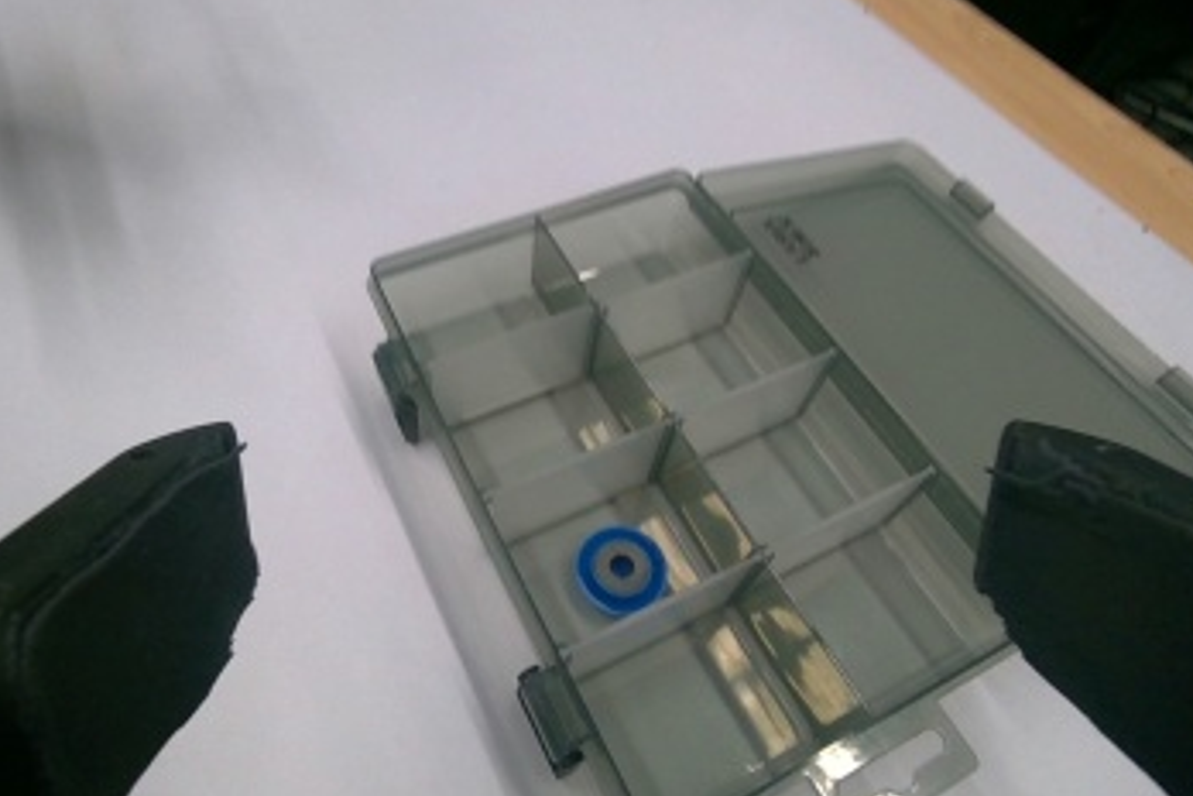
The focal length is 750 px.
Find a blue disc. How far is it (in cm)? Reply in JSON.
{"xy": [618, 560], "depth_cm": 24.0}
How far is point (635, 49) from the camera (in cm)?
41.0
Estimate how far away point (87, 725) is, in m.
0.061
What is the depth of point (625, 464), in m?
0.237
